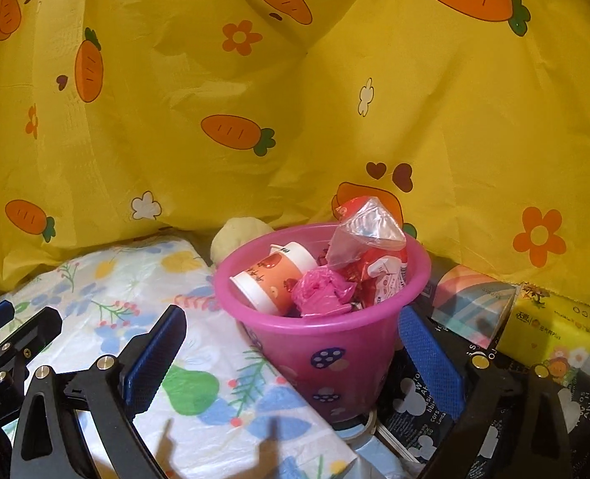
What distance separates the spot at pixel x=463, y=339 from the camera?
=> 292 mm
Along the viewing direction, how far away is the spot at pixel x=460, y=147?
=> 299 mm
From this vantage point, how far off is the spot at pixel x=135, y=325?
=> 297 mm
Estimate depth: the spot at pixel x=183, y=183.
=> 506 mm
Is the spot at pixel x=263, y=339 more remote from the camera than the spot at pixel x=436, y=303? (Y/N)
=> N
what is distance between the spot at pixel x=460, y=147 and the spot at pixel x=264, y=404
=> 398 mm
